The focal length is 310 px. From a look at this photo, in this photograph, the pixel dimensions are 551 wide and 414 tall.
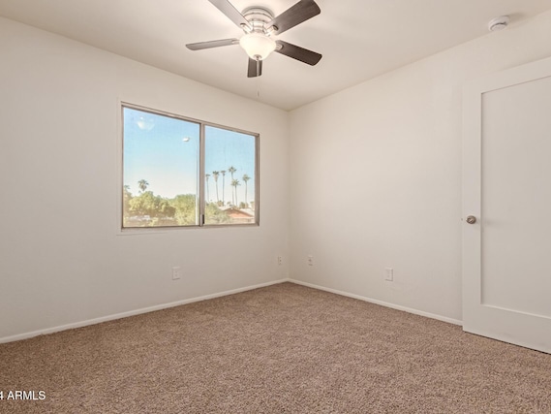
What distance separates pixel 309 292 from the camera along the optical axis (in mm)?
3710

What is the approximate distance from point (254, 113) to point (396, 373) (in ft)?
10.6

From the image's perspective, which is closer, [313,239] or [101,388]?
[101,388]

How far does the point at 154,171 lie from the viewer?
10.6 ft

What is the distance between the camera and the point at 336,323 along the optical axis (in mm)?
2675

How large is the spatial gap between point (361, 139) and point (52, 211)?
300 cm

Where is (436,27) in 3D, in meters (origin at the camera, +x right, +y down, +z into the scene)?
(1.26, -1.40, 2.35)

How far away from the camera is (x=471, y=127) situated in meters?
2.42

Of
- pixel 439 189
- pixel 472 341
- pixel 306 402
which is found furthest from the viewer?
pixel 439 189

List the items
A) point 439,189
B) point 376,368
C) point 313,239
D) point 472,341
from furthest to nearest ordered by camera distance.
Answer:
point 313,239 → point 439,189 → point 472,341 → point 376,368

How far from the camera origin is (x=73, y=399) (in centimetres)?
162

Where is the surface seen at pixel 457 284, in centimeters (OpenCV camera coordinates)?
(158, 67, 260)

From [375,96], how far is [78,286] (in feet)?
11.0

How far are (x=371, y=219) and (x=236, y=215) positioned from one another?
1.64 metres

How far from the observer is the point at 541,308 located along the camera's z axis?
2080mm

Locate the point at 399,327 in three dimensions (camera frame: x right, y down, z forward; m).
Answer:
(1.05, 1.01, 2.56)

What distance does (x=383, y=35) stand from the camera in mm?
2482

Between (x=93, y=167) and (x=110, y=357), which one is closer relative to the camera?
(x=110, y=357)

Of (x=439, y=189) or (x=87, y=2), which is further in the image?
(x=439, y=189)

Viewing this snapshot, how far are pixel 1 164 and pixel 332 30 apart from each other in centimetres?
272

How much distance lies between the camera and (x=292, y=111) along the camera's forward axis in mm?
4294

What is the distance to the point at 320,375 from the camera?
181 cm

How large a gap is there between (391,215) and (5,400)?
10.2 feet
